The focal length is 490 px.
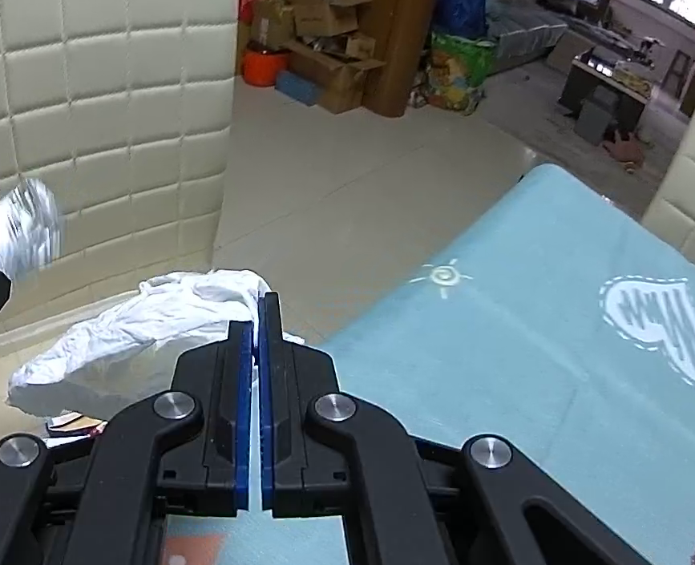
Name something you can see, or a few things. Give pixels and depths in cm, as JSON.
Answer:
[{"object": "crumpled white tissue", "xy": [138, 341], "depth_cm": 10.4}, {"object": "teal patterned cloth", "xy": [538, 359], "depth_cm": 33.2}]

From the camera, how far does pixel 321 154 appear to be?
1.906 metres

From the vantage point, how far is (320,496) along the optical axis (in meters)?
0.070

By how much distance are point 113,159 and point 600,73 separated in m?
3.105

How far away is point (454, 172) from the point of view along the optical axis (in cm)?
206.2

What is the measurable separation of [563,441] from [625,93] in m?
3.071

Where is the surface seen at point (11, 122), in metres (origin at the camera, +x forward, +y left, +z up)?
(0.361, 0.307, 0.140)

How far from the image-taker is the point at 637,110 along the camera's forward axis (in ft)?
8.564

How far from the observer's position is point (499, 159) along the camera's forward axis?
89.01 inches

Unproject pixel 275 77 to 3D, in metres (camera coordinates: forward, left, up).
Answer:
(2.195, 0.328, 0.973)

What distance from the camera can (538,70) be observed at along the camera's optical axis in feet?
11.822

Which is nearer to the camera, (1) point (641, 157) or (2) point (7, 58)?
(2) point (7, 58)

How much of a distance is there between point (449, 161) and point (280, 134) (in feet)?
2.459

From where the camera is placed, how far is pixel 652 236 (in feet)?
1.664

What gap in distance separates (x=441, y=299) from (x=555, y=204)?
229 millimetres

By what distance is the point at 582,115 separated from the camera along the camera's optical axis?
2757mm

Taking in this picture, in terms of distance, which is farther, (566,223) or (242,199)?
(242,199)

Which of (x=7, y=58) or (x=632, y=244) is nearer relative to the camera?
(x=7, y=58)
